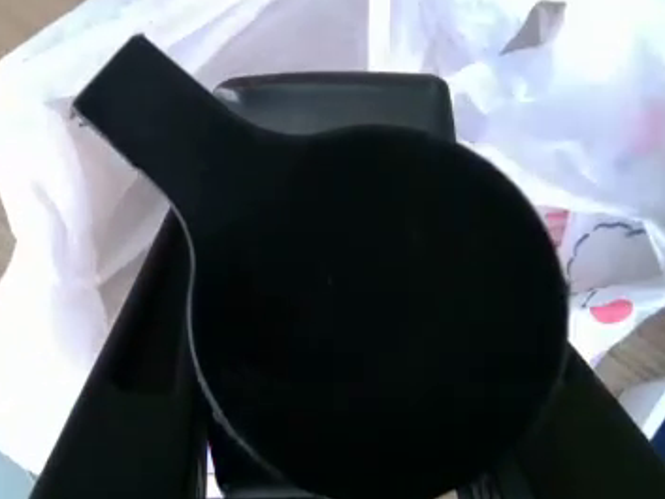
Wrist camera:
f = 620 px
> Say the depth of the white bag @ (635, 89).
9.8 in
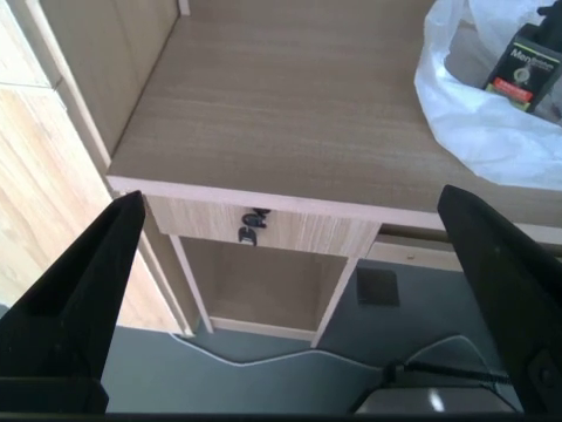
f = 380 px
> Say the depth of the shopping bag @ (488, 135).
16.4 in
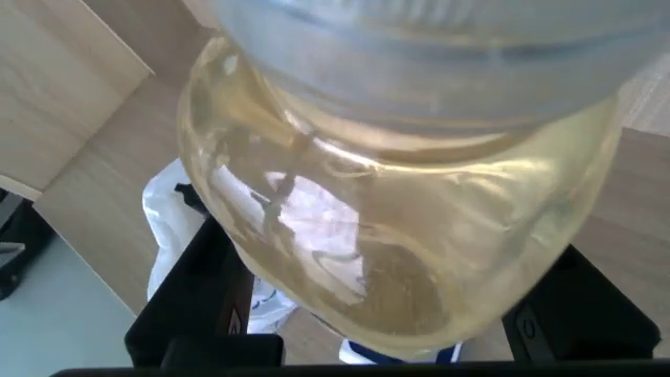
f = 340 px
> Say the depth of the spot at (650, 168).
14.6 in
